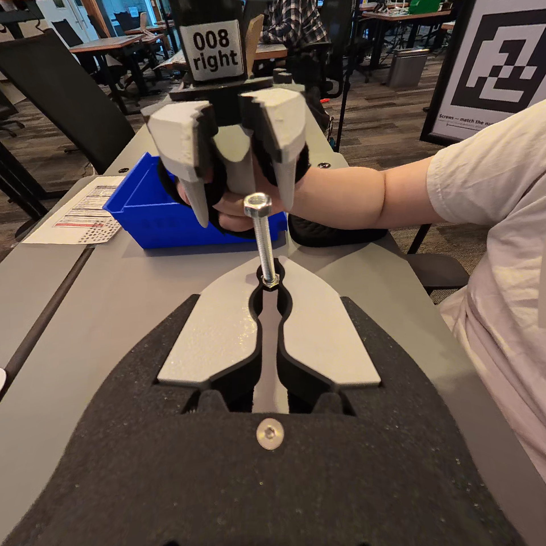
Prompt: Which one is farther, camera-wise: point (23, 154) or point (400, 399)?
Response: point (23, 154)

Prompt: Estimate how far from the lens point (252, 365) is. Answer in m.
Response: 0.070

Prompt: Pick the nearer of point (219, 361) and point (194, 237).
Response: point (219, 361)

